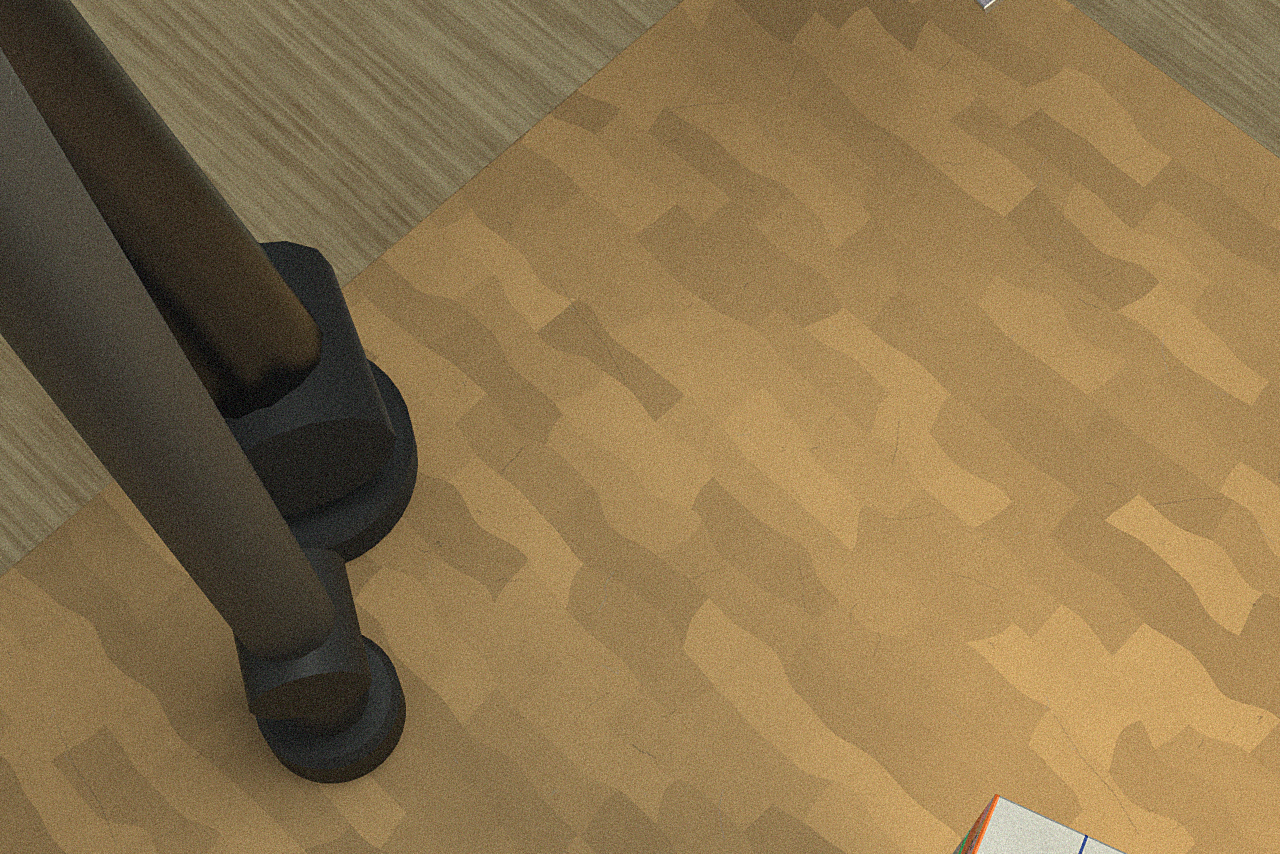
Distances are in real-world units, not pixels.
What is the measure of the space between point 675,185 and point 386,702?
335 millimetres

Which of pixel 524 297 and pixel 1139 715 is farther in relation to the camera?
pixel 524 297

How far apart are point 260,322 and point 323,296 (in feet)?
0.303

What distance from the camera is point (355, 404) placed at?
871mm

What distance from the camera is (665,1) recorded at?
194.8cm

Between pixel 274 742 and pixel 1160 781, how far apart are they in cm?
42.1

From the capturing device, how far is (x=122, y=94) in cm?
67.2

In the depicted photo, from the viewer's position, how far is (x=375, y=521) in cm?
96.0

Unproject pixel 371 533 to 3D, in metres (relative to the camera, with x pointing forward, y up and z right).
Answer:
(0.967, -0.053, -0.132)

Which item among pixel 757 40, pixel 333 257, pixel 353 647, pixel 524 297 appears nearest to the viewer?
pixel 353 647

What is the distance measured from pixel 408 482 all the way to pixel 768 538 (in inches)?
7.21

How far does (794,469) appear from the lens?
39.60 inches

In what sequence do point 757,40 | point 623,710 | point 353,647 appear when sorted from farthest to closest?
point 757,40, point 623,710, point 353,647

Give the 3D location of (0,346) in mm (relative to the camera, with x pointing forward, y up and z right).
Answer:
(1783, 73, -582)

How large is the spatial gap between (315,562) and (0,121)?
39.7 centimetres

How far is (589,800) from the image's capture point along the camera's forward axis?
0.934 metres

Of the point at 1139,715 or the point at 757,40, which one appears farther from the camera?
the point at 757,40

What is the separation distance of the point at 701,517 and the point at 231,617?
0.306m

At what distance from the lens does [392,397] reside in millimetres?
982

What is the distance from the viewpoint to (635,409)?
3.343 feet

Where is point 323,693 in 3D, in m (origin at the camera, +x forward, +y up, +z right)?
(0.826, -0.112, -0.133)

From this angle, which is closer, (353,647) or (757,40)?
(353,647)

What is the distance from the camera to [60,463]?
5.696 feet
